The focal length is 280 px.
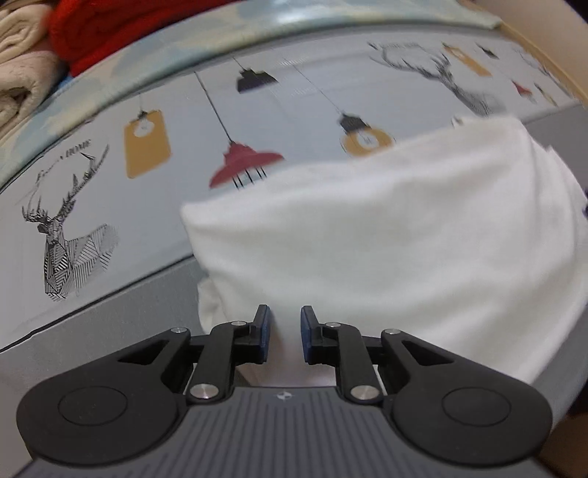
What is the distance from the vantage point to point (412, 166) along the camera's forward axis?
0.790 feet

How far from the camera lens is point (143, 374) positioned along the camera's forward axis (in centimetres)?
6.2

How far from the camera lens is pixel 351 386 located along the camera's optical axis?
63 mm

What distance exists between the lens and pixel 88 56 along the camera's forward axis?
0.404m

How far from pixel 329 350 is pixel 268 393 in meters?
0.043

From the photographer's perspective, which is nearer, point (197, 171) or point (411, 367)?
point (411, 367)

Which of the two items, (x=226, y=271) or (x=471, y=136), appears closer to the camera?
(x=226, y=271)

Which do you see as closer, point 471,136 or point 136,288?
point 136,288

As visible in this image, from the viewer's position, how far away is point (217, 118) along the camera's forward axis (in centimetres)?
30.4

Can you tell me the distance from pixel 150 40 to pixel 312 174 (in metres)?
0.572

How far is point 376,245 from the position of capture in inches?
7.79

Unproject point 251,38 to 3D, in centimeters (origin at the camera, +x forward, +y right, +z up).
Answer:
(38.1, -6.2, 37.3)

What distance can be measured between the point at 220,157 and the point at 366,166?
0.151 m

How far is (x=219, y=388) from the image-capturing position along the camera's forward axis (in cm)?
6.2

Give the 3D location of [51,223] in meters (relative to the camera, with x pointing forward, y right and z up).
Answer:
(0.258, -0.307, 0.031)

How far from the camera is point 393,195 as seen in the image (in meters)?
0.211

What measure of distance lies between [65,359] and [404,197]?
36.0cm

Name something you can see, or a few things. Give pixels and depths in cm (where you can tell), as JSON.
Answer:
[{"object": "red knit", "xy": [121, 26]}, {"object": "printed cloth", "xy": [110, 191], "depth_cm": 26.9}]
